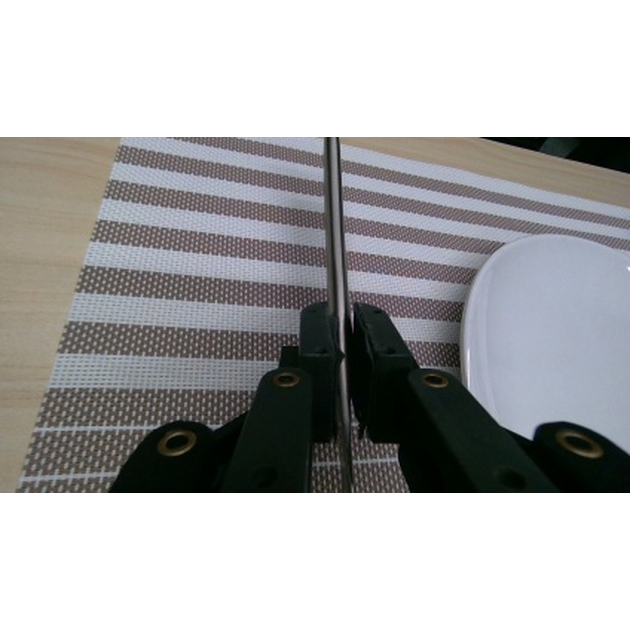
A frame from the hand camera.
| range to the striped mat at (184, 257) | 0.130 m |
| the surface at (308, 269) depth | 0.144 m |
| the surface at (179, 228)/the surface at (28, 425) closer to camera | the surface at (28, 425) |
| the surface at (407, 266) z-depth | 0.161 m |
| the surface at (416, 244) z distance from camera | 0.171 m |
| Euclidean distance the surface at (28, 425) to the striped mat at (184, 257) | 0.073 m |
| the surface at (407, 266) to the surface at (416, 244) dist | 0.018 m |
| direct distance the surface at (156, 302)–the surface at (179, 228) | 0.037 m |
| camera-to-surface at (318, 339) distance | 0.084 m |
